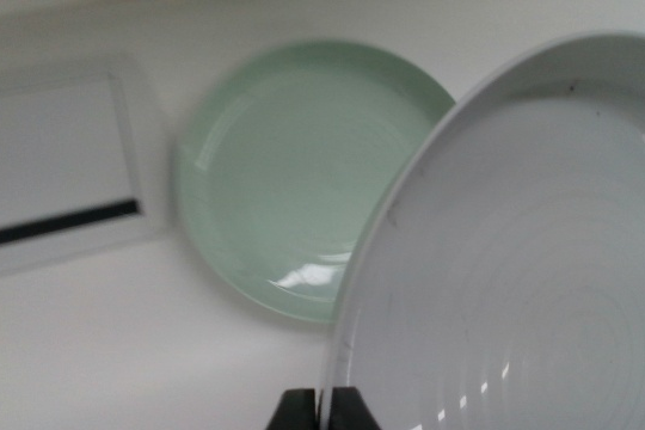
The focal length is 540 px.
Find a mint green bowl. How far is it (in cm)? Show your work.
Position in the image: (311, 127)
Edge pixels: (227, 282), (360, 46)
Size in the image = sqrt((360 - 227)**2 + (282 - 46)**2) = 271 px
Actual size ~ 18.3 cm
Depth = focal length * actual size / size in the image = 540 * 18.3 / 271 = 36.5 cm
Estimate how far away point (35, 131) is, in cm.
33.7
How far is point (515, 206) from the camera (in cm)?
14.2
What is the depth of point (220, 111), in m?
0.354
